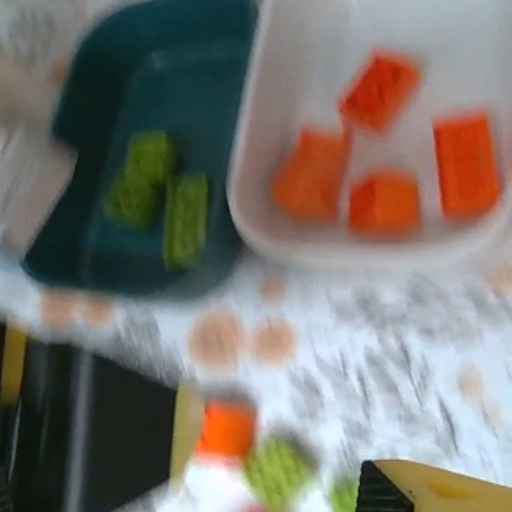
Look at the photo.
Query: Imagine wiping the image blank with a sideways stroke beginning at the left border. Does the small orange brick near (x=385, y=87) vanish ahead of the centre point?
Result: no
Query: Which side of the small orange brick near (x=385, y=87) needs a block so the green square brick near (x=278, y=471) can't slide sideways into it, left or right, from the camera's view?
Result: left
